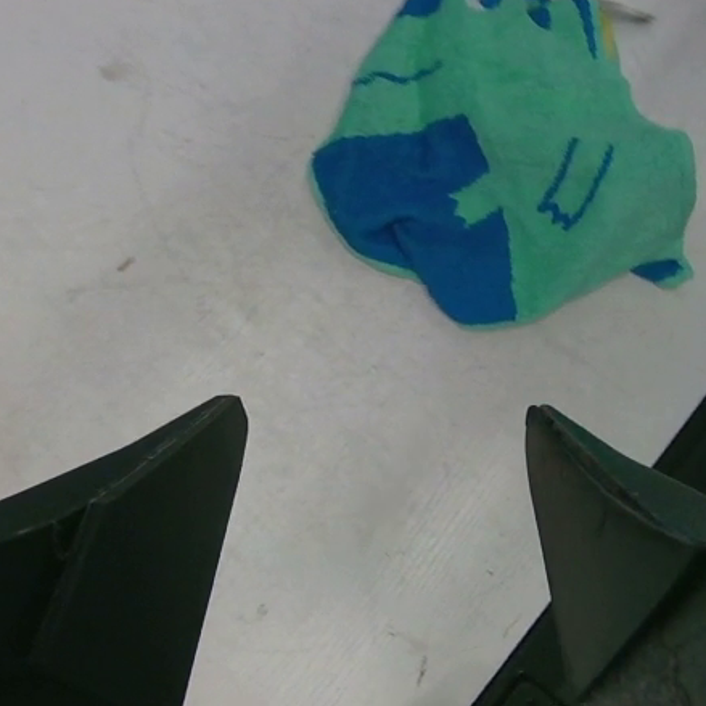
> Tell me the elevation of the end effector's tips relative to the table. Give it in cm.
25.8 centimetres
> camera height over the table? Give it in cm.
40.8 centimetres
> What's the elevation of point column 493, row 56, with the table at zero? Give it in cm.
4.0 centimetres
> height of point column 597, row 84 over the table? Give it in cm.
2.7 centimetres
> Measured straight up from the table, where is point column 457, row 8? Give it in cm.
3.1 centimetres
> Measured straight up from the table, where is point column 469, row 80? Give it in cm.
3.7 centimetres
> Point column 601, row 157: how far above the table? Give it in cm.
4.9 centimetres
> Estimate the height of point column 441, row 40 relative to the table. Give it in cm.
2.8 centimetres
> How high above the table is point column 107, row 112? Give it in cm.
0.0 centimetres
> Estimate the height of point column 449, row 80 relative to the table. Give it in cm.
2.8 centimetres
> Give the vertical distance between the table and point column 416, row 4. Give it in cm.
1.9 centimetres
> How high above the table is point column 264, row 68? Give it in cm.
0.0 centimetres
